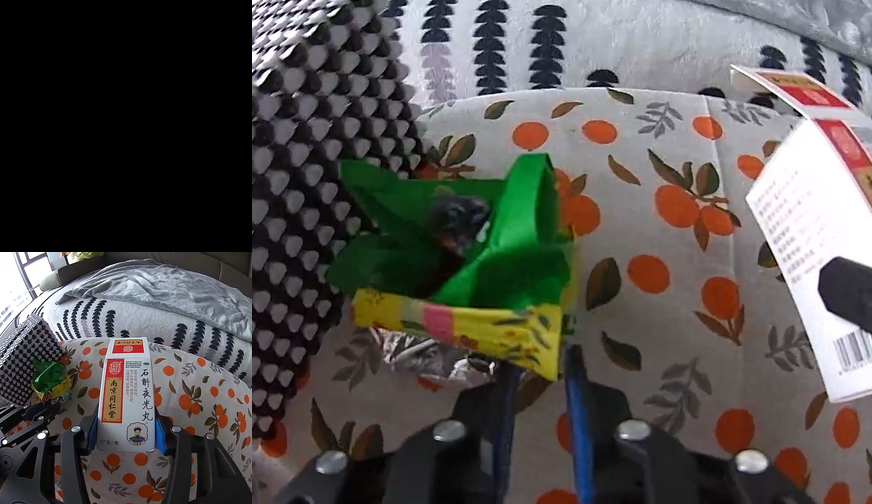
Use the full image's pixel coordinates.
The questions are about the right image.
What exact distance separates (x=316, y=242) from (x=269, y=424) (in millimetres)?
89

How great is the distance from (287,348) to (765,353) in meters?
0.214

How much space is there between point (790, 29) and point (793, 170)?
255 mm

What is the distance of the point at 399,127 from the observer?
0.164m

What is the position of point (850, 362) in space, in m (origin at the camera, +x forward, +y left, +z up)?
(0.098, -0.097, -0.036)

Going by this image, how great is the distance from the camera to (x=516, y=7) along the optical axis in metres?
0.266

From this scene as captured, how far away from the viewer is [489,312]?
3.76 inches

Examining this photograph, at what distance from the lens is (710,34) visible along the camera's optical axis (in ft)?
0.860

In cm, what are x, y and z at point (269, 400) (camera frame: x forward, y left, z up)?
(12.3, 12.8, -6.5)

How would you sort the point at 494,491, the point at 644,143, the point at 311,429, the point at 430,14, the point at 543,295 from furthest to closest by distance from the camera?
1. the point at 430,14
2. the point at 644,143
3. the point at 311,429
4. the point at 543,295
5. the point at 494,491

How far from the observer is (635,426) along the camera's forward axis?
7.6 cm

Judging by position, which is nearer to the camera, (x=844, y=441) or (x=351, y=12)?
(x=351, y=12)

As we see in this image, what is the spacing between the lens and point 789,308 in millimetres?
167

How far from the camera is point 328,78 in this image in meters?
0.110

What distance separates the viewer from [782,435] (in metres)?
0.138

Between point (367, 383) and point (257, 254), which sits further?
point (367, 383)

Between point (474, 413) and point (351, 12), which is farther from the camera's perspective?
point (351, 12)

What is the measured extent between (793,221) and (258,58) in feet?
0.668

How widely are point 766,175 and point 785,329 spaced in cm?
7.8

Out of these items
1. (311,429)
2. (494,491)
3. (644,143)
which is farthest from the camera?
(644,143)

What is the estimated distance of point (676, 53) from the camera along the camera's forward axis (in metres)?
0.269

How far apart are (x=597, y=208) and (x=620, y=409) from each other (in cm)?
11.9

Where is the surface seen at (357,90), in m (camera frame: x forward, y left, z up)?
(0.128, 0.081, 0.066)
